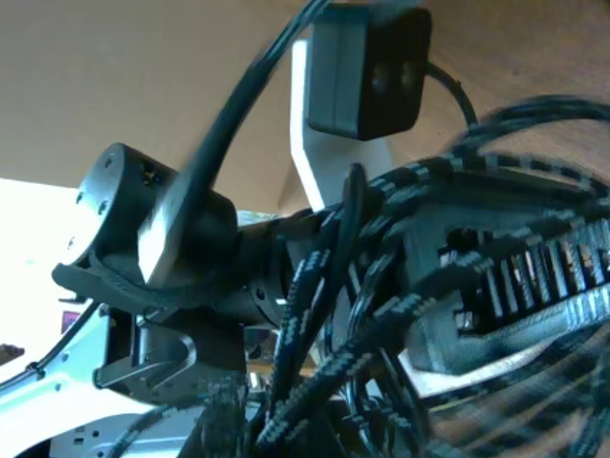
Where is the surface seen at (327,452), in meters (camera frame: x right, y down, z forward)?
(0.003, 0.030, 0.063)

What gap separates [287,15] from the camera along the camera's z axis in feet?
2.53

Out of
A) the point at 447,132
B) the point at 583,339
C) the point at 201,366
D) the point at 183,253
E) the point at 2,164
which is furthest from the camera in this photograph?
the point at 2,164

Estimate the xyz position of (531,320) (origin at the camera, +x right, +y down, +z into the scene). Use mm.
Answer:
(66, 27, 141)

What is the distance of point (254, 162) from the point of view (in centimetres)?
90.5

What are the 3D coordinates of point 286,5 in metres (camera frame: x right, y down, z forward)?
(-0.032, -0.370, 0.764)

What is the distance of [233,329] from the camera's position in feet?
0.81

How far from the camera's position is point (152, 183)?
18.6 centimetres

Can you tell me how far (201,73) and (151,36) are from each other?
0.324 feet

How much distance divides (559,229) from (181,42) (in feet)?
2.41

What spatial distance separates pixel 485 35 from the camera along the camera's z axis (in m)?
0.49

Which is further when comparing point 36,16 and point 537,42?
point 36,16

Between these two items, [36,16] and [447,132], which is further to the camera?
[36,16]

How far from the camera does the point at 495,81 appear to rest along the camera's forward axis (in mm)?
474

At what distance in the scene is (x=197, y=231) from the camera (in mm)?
187

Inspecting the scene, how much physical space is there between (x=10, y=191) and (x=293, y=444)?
103.36 inches

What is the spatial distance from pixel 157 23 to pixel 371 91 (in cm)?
67.8

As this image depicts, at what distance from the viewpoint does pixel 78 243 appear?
18.6cm

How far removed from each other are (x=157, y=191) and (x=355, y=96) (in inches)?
3.45

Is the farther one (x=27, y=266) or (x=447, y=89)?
(x=27, y=266)

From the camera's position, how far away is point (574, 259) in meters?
0.14

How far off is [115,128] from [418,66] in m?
0.72

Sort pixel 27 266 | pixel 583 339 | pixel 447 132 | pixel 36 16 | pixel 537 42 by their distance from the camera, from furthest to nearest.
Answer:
1. pixel 27 266
2. pixel 36 16
3. pixel 447 132
4. pixel 537 42
5. pixel 583 339
